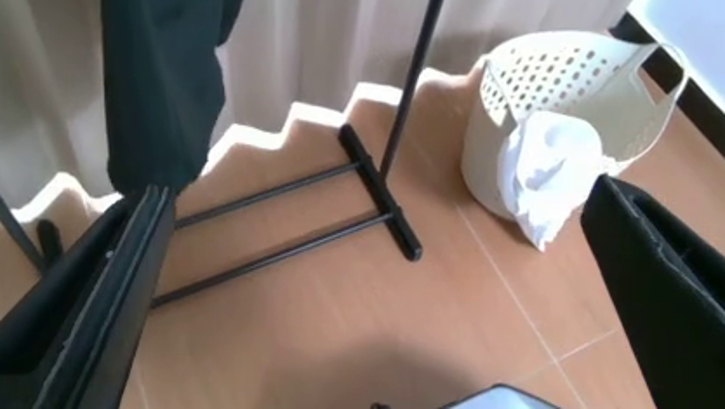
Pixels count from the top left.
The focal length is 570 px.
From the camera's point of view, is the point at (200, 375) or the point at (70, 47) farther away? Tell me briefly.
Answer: I'd go with the point at (200, 375).
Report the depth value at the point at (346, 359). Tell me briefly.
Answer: The point at (346, 359) sits about 1.20 m away.
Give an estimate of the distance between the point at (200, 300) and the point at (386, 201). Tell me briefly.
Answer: Straight line: 0.49 m.
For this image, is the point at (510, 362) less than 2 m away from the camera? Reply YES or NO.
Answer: YES
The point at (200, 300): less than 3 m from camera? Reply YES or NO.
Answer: YES
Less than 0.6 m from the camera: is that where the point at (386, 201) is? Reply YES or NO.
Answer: NO
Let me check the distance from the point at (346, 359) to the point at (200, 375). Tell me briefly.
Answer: Looks like 0.30 m.
